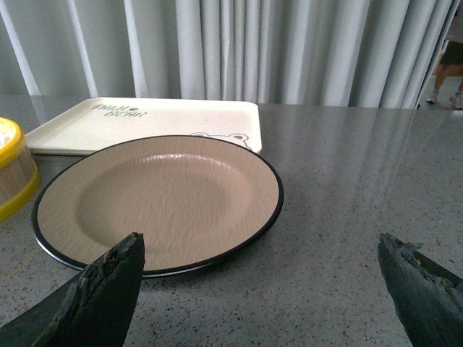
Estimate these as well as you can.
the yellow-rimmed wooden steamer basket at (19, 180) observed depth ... 32.1cm
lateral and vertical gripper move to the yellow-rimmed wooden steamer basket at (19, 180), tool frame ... left by 24.7cm; down by 9.4cm
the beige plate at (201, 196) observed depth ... 30.8cm
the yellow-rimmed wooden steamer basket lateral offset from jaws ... left by 24.7cm
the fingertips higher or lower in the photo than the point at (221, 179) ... lower
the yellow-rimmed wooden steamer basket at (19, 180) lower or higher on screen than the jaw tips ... higher
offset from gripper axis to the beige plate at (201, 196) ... left by 4.1cm; down by 10.3cm
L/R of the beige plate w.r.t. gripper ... left
